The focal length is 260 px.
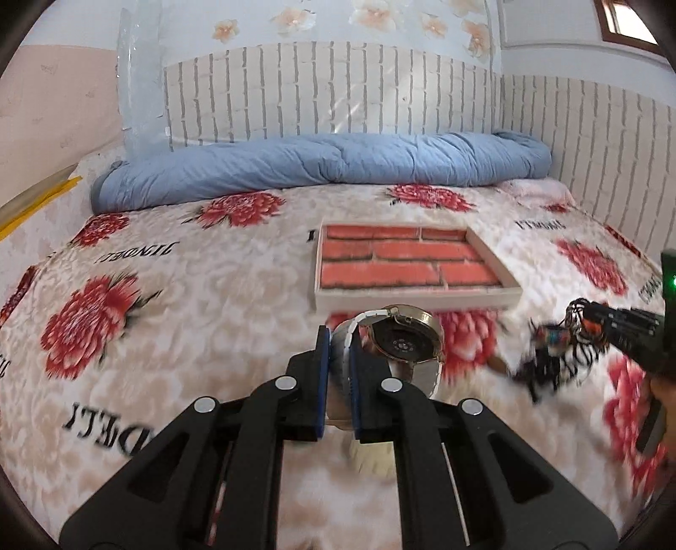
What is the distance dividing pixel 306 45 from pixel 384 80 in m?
0.420

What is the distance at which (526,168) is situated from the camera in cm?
83.7

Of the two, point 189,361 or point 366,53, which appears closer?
point 189,361

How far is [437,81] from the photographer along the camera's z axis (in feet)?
3.428

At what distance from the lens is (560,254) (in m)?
0.496

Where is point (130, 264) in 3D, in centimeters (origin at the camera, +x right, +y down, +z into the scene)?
(-46.5, -1.2, 45.0)

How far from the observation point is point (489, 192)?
0.888 meters

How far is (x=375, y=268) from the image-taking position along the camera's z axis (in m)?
0.447

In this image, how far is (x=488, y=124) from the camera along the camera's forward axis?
1.201 meters

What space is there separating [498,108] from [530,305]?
145.1 cm

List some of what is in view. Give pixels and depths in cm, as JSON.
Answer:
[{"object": "flowered bedspread", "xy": [190, 296], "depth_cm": 37.4}, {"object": "round metal-cased wristwatch", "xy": [401, 338], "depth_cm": 12.7}, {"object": "red brick-pattern floor", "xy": [406, 262], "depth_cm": 46.3}]

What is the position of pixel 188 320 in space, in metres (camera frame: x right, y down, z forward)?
(-0.217, 0.074, 0.330)

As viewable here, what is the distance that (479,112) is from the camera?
1155 mm

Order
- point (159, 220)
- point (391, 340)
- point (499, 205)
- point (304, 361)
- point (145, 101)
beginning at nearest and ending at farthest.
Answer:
point (304, 361), point (391, 340), point (159, 220), point (499, 205), point (145, 101)

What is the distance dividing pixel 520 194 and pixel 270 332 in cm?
102.6

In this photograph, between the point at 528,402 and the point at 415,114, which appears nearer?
the point at 528,402

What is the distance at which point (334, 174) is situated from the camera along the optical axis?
32.79 inches

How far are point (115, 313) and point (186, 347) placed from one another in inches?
7.21
